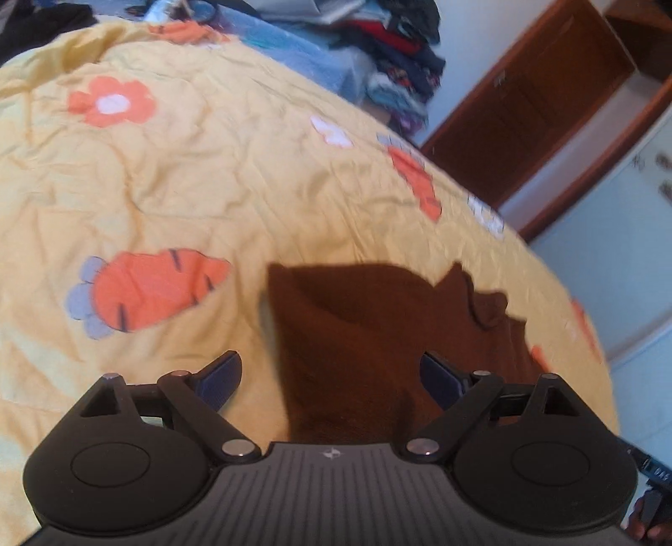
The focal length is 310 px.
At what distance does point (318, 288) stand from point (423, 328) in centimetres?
9.4

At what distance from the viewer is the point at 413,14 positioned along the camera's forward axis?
1.151 m

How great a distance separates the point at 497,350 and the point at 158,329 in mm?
292

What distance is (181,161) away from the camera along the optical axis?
0.676 ft

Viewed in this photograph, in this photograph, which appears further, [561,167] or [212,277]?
[561,167]

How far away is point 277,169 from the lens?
25.7cm

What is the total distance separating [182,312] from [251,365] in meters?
0.046

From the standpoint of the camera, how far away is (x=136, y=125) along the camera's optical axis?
0.656 ft

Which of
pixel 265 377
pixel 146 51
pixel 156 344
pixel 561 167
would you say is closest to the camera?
pixel 156 344

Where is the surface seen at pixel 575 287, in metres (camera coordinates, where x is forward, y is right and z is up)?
(1.003, 0.996, -0.034)

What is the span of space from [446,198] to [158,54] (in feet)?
1.493

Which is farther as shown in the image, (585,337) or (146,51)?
(585,337)

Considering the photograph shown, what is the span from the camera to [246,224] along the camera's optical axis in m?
0.207

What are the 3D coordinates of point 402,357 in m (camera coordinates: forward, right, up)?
(0.203, 0.048, -0.052)

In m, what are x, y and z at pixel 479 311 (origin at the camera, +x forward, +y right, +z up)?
(0.296, 0.151, -0.033)

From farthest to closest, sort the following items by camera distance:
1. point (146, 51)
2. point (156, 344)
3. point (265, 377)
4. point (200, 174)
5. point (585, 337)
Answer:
point (585, 337), point (146, 51), point (200, 174), point (265, 377), point (156, 344)

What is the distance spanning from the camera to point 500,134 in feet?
6.377

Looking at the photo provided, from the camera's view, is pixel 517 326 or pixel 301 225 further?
pixel 517 326

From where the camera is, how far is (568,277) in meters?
1.054

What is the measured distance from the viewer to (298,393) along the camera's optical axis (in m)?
0.157

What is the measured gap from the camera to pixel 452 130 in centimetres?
199.2

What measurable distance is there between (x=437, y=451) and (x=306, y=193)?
0.234m

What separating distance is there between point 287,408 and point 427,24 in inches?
71.80
